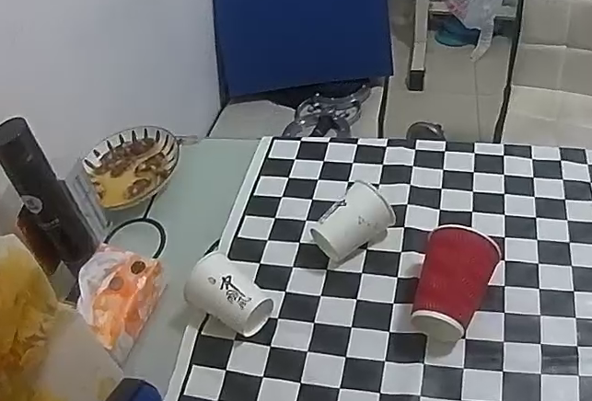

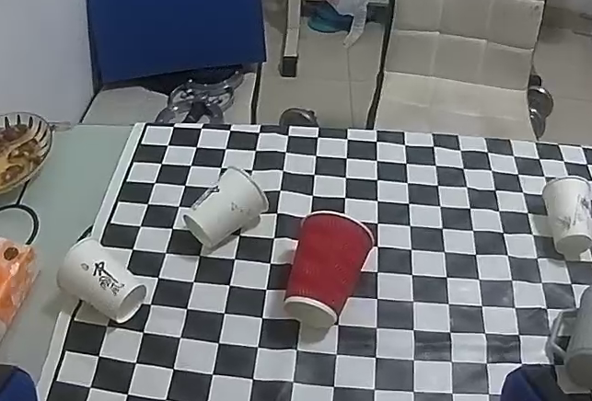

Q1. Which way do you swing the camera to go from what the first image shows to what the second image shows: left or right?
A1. right

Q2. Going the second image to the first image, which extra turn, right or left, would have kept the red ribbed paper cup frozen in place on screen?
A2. right

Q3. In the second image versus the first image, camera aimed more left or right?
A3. right

